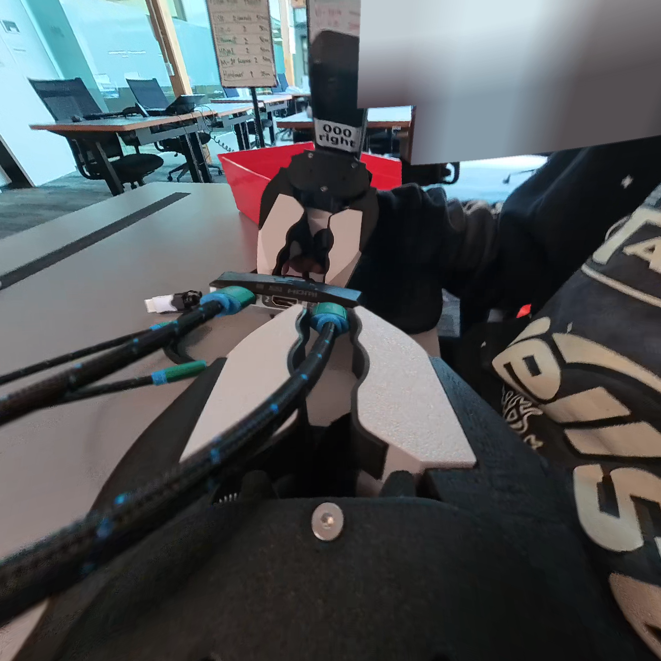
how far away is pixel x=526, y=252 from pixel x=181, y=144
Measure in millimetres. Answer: My estimate is 3552 mm.
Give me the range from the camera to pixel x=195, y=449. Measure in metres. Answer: It's 0.066 m away.
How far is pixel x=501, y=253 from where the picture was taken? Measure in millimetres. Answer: It's 327 mm away.
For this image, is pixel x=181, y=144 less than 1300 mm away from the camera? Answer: Nope.
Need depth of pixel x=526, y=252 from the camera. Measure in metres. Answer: About 0.305 m.
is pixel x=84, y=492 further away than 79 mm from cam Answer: Yep.
